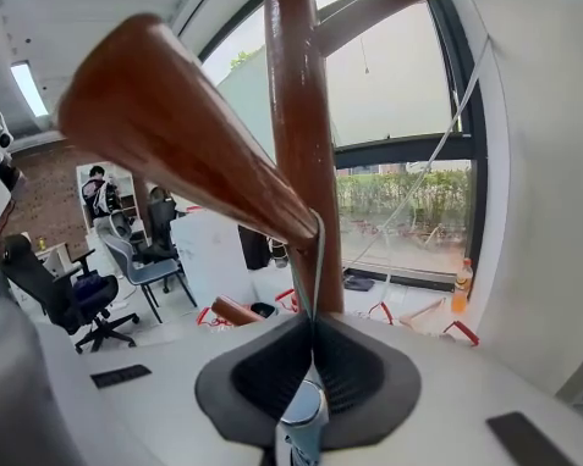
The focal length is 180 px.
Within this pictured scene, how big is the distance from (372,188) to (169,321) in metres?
2.06

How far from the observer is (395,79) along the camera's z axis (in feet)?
2.56

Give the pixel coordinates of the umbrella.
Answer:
(302, 423)

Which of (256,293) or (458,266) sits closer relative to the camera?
(458,266)

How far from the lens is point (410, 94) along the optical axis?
2.565ft

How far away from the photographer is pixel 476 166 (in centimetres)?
52.1

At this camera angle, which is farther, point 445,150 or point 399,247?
point 399,247

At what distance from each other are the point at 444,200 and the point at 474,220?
0.21 meters

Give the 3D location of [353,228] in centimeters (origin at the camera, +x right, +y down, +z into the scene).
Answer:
(41.3, -2.6, 118.2)

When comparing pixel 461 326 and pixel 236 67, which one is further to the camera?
pixel 236 67

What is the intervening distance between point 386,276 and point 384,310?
17.40 inches

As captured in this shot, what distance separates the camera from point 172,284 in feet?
7.32

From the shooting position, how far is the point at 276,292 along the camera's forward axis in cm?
122.9

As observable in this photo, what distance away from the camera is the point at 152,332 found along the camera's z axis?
54.66 inches

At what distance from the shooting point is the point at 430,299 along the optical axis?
2.475 feet

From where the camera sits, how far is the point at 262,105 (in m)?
1.26

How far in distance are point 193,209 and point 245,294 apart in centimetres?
69.6

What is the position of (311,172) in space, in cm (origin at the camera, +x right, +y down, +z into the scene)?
(1.1, -3.5, 10.2)
